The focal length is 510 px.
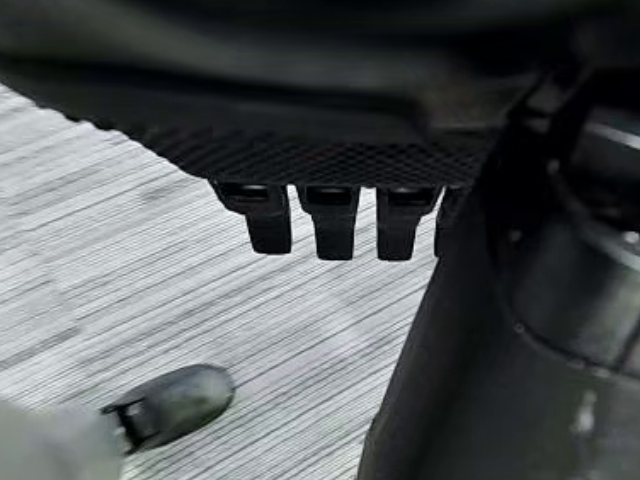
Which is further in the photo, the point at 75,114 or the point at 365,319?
the point at 365,319

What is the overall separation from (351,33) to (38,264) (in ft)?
2.111

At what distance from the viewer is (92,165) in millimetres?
653

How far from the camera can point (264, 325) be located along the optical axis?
2.007 feet

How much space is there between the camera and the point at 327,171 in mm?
83

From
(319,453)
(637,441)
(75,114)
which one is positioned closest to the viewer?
(637,441)

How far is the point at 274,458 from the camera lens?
0.571 metres

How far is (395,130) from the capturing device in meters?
0.064

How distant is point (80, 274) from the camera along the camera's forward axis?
0.612m

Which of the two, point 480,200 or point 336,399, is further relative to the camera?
point 336,399

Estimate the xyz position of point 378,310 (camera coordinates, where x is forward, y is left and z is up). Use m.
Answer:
(0.631, -0.074, -0.088)

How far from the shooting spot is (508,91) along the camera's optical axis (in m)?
0.055

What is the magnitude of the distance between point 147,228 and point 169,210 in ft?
0.110

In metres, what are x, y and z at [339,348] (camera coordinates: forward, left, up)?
(0.613, -0.024, -0.132)

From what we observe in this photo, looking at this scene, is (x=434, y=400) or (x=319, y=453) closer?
(x=434, y=400)

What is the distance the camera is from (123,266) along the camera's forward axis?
0.618 m

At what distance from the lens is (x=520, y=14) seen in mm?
48

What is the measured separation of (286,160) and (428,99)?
0.029m

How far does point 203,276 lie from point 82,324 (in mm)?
139

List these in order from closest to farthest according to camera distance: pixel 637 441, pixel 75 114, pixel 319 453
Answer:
pixel 637 441 → pixel 75 114 → pixel 319 453

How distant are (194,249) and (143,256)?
5.7 centimetres

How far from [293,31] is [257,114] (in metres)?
0.015

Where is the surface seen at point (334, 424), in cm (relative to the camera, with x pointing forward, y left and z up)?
(58.7, -1.7, -21.9)
